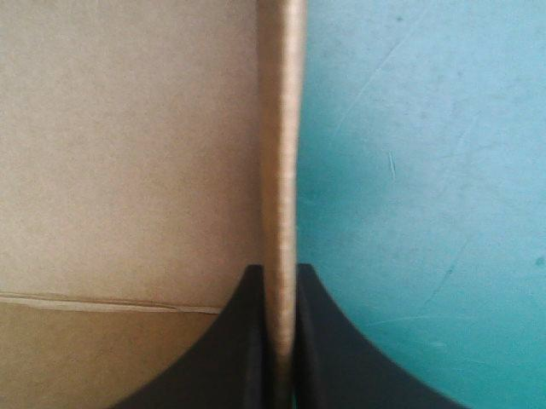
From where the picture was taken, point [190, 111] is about 17cm away.
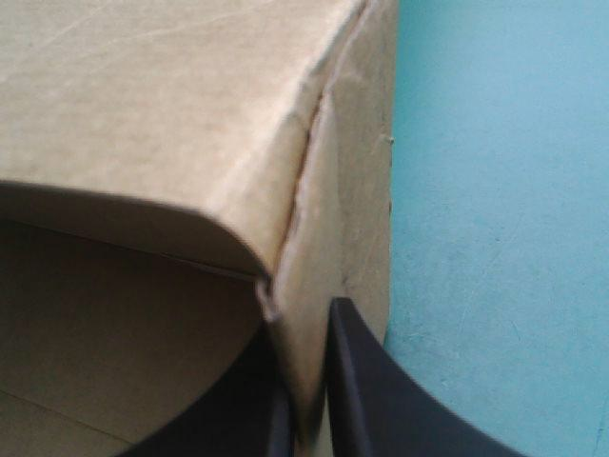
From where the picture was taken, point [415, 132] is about 34cm away.
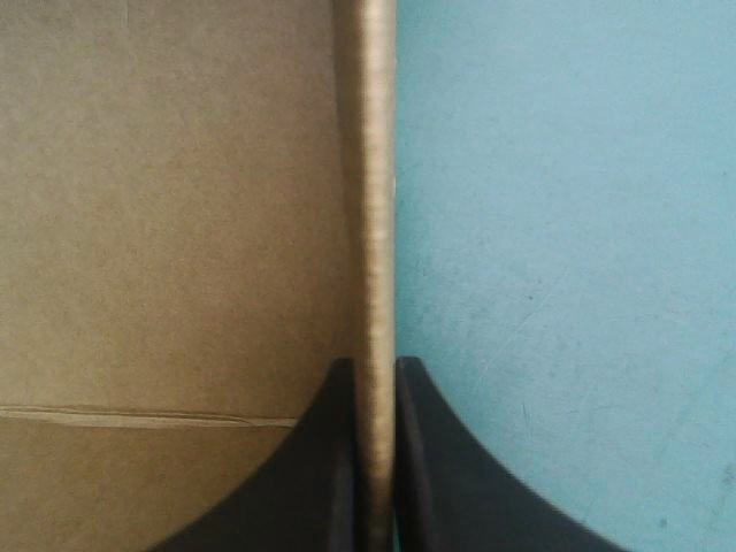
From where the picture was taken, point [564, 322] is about 28cm away.
